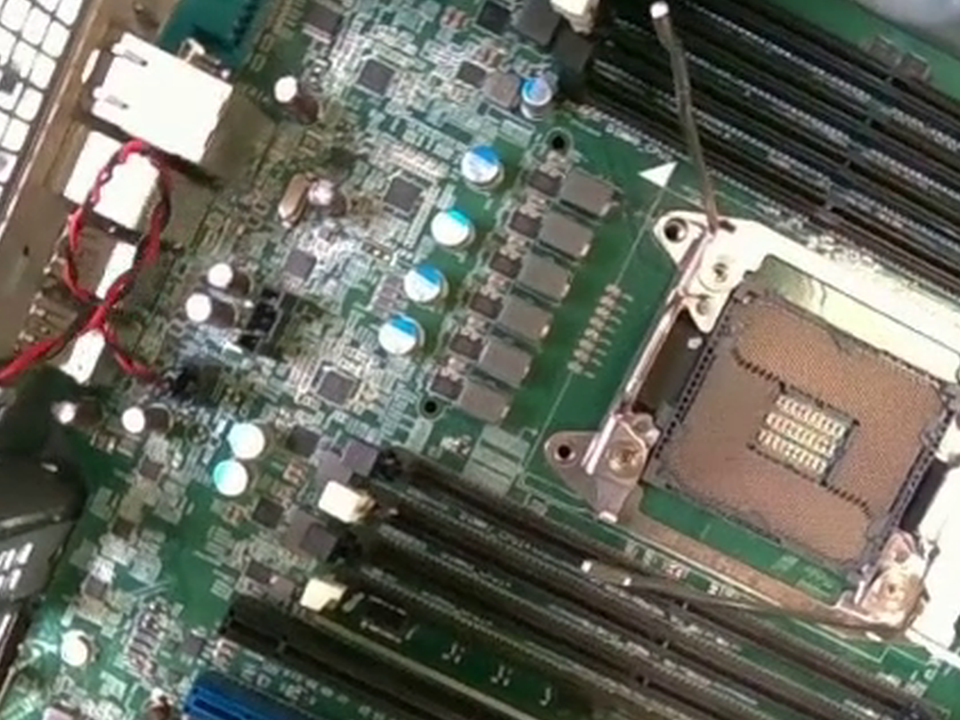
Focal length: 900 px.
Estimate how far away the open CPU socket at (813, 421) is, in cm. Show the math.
Actual size ≈ 6.8 cm
Opposite edges: (757, 534), (888, 271)
Size in pixels = √((888 − 757)² + (534 − 271)²) = 294 px
Depth = focal length × actual size / size in pixels = 900 × 6.8 / 294 = 20.8 cm
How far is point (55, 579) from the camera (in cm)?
21.2
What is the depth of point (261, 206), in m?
0.204
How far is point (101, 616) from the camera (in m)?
0.212
